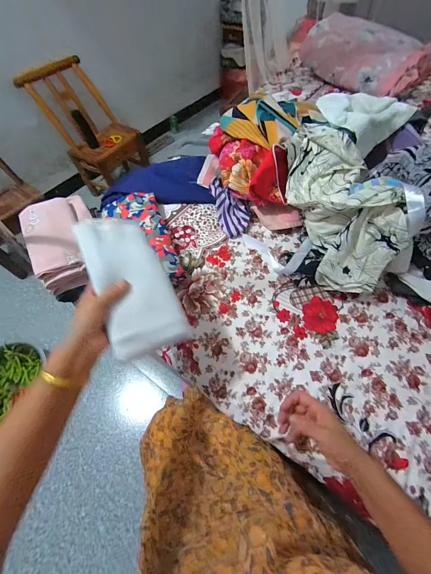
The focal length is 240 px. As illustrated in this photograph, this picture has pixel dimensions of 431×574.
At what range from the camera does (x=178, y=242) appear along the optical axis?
661 mm

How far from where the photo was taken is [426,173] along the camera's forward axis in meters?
0.471

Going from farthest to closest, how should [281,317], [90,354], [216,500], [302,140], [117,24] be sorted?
[117,24], [302,140], [281,317], [216,500], [90,354]

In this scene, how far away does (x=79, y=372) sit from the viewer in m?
0.318

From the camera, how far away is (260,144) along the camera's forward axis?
2.081 feet

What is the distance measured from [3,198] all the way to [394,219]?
148.1 cm

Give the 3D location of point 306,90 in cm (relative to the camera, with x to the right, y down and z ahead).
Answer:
(40.1, -86.5, 106.6)

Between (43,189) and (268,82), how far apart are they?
4.150ft

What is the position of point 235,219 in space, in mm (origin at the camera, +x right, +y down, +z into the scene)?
(56, -190, 677)

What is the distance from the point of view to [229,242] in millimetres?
656

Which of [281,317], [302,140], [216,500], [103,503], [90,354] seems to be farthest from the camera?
[103,503]

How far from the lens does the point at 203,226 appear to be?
0.688 m

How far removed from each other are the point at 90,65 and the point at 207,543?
267.0 centimetres

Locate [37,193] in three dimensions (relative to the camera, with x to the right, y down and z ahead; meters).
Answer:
(-0.877, -0.463, 1.194)

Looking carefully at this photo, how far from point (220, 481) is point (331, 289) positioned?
44.5 cm

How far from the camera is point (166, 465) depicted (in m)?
0.452

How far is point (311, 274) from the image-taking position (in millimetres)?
567

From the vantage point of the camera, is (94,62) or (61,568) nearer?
(61,568)

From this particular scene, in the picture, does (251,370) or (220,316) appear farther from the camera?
(220,316)

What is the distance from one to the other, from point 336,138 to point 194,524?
819 mm

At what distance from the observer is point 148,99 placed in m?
2.081

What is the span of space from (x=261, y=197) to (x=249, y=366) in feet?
1.366

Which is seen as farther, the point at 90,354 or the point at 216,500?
the point at 216,500
